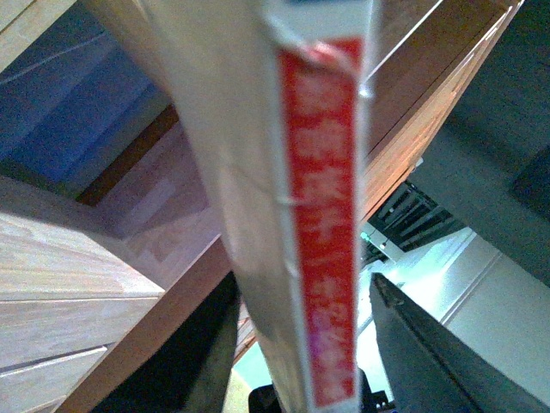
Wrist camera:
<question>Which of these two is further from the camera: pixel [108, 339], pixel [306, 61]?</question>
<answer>pixel [108, 339]</answer>
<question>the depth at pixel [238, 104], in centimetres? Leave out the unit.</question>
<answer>6.2</answer>
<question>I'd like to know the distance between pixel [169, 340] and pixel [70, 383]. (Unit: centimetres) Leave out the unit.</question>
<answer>82.8</answer>
